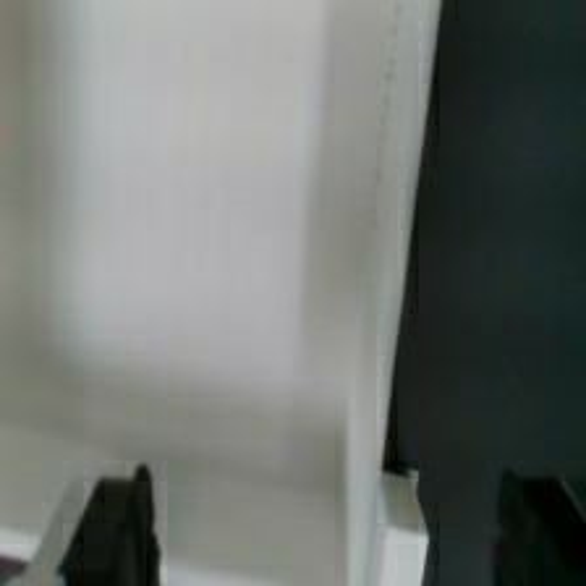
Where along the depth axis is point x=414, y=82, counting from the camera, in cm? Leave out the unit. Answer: 19.7
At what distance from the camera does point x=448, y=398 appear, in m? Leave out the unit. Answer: 0.224
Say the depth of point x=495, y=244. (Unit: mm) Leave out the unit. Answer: 210
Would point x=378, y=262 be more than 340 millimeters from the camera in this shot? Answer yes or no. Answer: No.
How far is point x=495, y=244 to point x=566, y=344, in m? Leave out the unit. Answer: 0.051
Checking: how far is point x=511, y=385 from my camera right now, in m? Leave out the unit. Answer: 0.223
